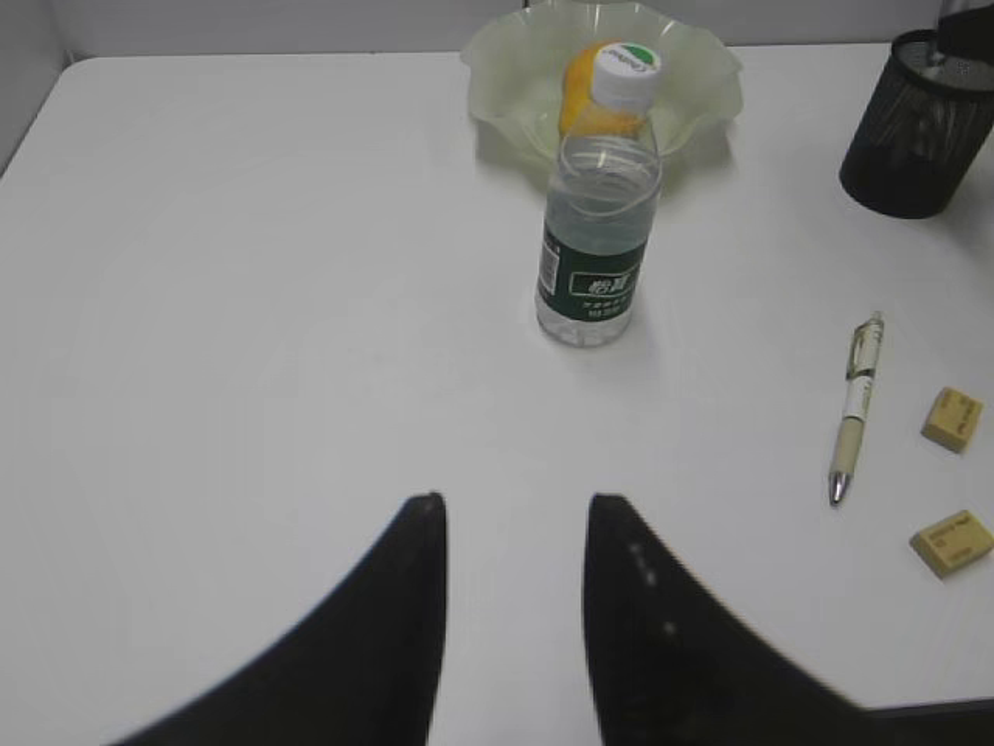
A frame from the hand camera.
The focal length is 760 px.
- Depth to the bottle at column 598, row 233, please. A rough figure will do.
- Around 389 mm.
- right shift needed to reach the bottle at column 598, row 233? Return a boolean.
- True
- How far is the white pen at column 854, row 411 beyond where the jaws currently end, along the gripper axis? A rough figure will do.
- Around 274 mm.
